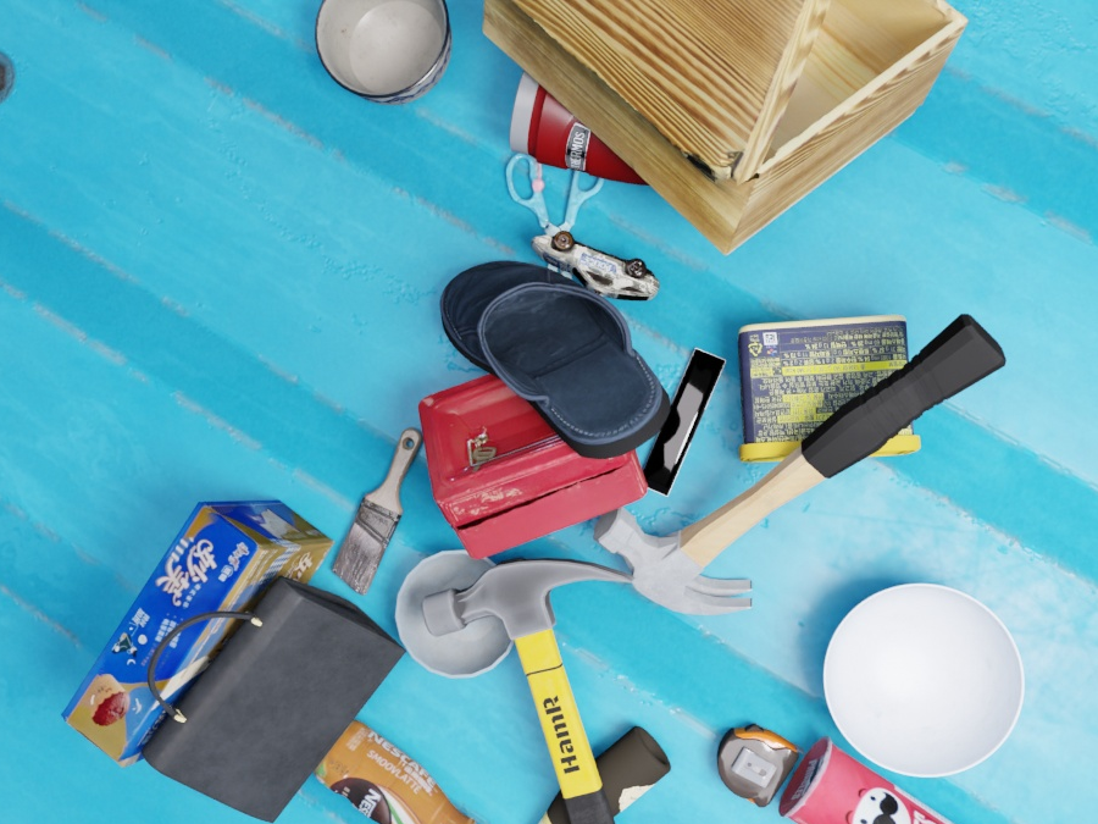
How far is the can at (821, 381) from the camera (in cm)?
88.8
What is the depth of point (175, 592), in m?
0.886
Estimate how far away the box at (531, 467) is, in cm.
88.8
